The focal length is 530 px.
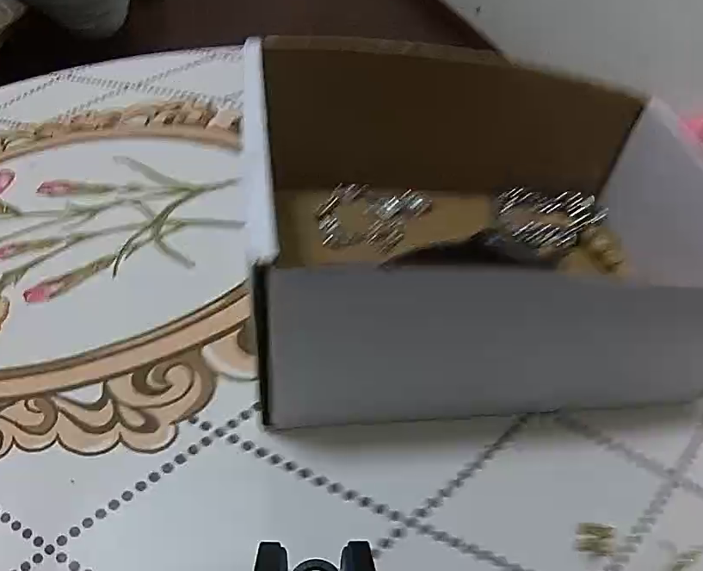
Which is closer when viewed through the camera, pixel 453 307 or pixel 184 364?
pixel 453 307

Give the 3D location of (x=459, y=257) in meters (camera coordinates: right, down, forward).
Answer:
(0.037, -0.010, 0.180)

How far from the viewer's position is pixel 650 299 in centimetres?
12.3

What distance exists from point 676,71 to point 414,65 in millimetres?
861

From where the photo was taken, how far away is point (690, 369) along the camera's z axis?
16.0 centimetres

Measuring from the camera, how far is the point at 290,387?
5.32 inches

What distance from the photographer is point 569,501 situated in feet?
0.489

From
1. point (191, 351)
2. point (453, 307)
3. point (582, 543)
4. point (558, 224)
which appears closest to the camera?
point (453, 307)

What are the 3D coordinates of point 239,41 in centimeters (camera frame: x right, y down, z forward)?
(-29.8, -72.2, 139.6)

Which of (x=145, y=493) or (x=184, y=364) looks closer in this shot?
(x=145, y=493)

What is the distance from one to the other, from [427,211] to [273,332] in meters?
0.130

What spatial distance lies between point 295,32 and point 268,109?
4.791ft

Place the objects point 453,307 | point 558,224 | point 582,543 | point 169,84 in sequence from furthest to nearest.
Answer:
point 169,84 > point 558,224 > point 582,543 > point 453,307

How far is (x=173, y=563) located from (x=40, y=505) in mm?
46

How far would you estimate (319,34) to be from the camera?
1.476m

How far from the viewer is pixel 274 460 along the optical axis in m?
0.147

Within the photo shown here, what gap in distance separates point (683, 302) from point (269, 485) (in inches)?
5.10

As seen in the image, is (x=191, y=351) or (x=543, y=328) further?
(x=191, y=351)

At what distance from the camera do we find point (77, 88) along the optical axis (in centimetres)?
29.4

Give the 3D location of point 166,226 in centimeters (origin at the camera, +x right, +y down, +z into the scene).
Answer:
(-7.5, -2.7, 20.8)

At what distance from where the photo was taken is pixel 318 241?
20.7 cm

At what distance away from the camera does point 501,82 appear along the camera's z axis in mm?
202
